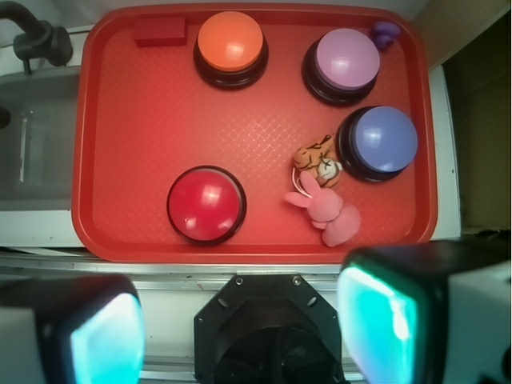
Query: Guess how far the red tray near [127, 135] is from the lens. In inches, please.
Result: 11.8
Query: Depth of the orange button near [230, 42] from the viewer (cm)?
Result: 27.5
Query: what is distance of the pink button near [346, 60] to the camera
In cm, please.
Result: 27.3
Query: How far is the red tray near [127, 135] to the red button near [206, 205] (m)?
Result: 0.130
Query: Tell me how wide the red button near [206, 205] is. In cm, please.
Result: 8.0
